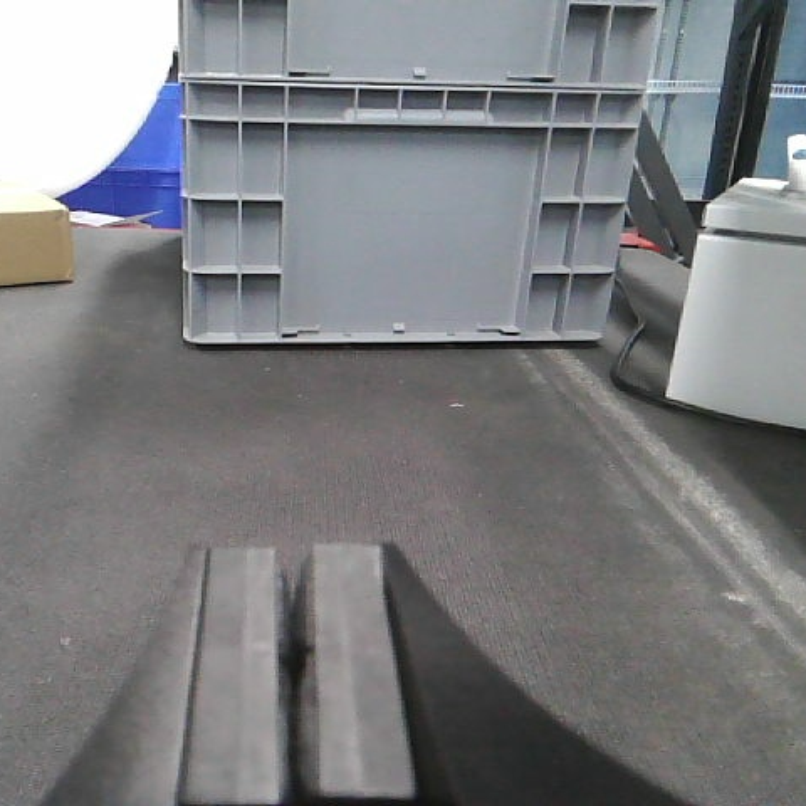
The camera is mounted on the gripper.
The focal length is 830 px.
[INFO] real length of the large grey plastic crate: 388 mm
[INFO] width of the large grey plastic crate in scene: 219 mm
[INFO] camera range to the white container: 584 mm
